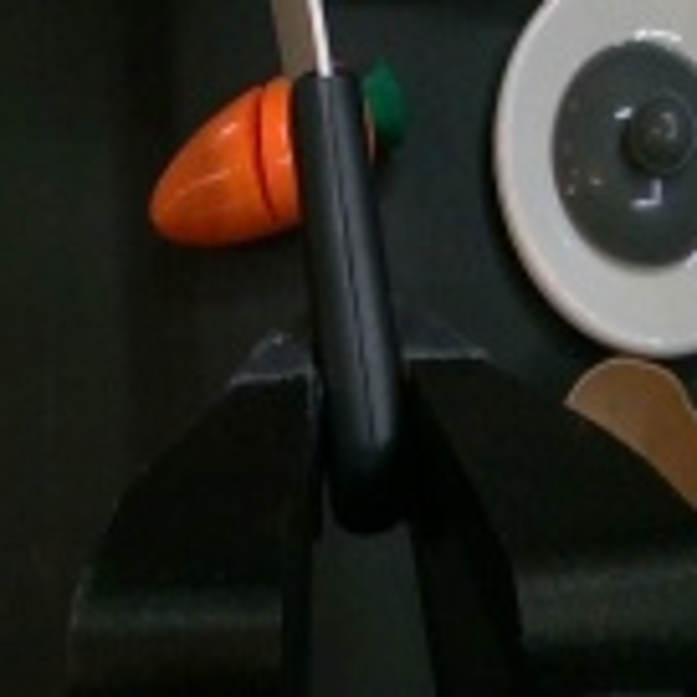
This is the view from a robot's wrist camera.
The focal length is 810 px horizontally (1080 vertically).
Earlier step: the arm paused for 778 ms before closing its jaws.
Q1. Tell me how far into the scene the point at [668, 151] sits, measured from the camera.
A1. Around 0.249 meters.

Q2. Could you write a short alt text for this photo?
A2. A black gripper holds a knife by its handle above an orange toy carrot on a dark surface.

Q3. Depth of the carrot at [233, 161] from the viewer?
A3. It's roughly 0.244 meters from the lens.

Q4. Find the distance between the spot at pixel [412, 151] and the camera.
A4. The depth is 0.273 meters.

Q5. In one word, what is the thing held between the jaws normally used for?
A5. Cutting

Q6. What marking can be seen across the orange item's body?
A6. A dark groove or seam

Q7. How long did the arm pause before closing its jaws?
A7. 778 ms

